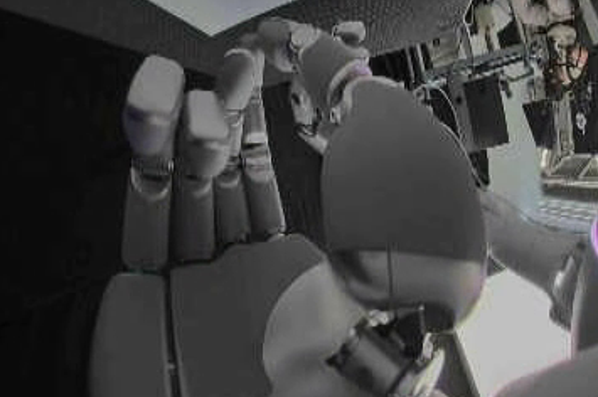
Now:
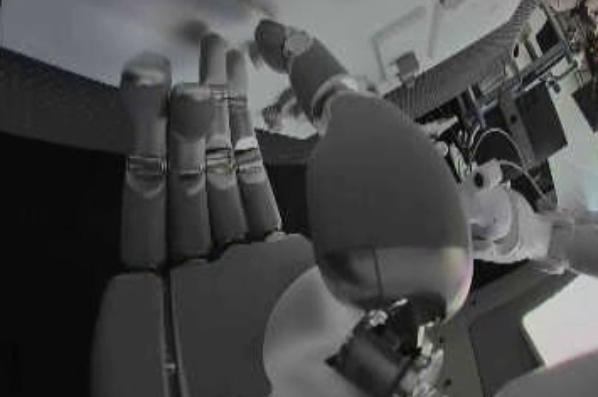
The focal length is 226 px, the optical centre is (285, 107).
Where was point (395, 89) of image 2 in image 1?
out of view
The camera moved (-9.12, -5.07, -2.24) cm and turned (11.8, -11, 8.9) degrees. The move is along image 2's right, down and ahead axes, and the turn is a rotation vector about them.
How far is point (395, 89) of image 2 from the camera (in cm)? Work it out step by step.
Match in image 1: out of view, so can't triangulate
Depth ≈ 33.8 cm
